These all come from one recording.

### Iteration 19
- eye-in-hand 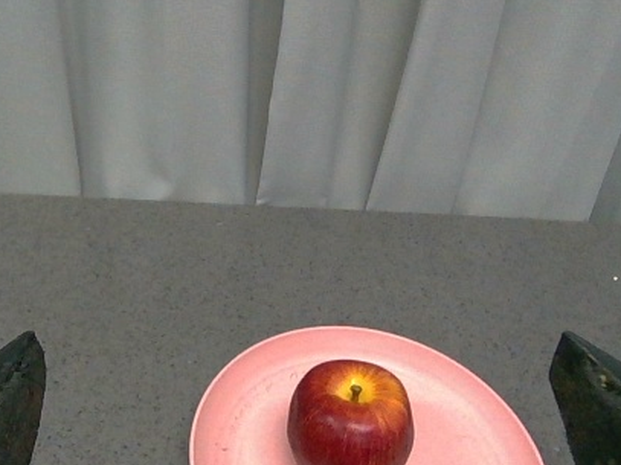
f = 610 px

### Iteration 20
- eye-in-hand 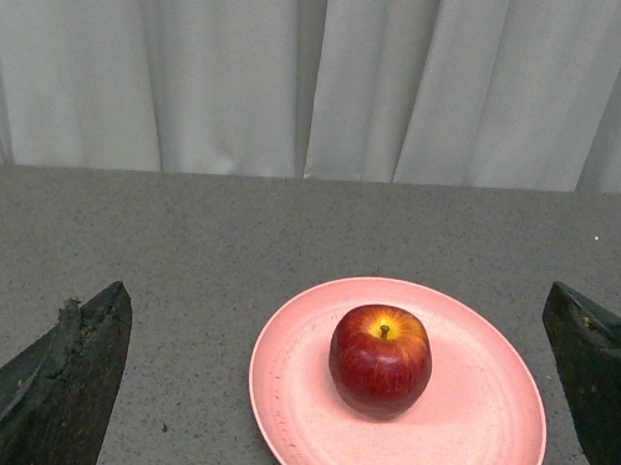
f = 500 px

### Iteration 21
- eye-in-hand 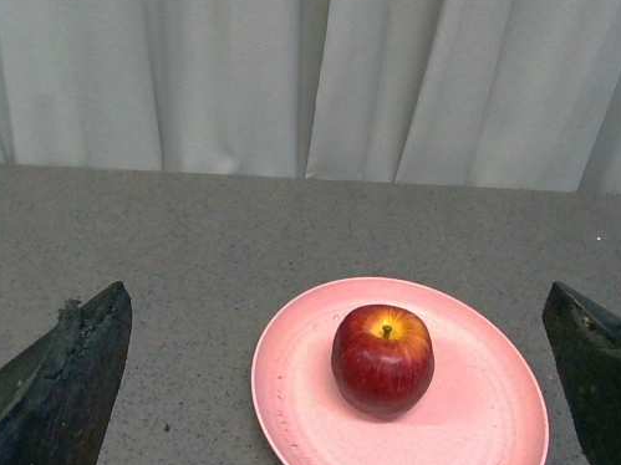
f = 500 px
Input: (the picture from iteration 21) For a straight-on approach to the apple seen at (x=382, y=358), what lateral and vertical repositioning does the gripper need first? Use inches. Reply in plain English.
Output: Aiming the tool tip at the apple seen at (x=382, y=358) without moving forward requires 2.3 in to the right and 7.8 in down.
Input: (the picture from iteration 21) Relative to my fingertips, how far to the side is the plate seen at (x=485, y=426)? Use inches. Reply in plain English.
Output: The left/right gap between the gripper fingers and the plate seen at (x=485, y=426) measures 5.7 in to the right.
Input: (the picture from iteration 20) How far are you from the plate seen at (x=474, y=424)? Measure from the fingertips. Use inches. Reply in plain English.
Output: Measured at the fingertips, my distance to the plate seen at (x=474, y=424) is 13.6 in.
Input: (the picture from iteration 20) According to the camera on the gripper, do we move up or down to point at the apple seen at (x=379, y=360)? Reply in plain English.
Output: In the camera picture, the jaws need to travel toward the apple seen at (x=379, y=360) by going down.
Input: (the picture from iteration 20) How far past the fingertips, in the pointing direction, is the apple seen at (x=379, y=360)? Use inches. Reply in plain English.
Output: The axial distance from the jaws to the apple seen at (x=379, y=360) is 6.6 in.
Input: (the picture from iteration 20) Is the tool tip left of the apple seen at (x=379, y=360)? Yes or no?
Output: Yes.
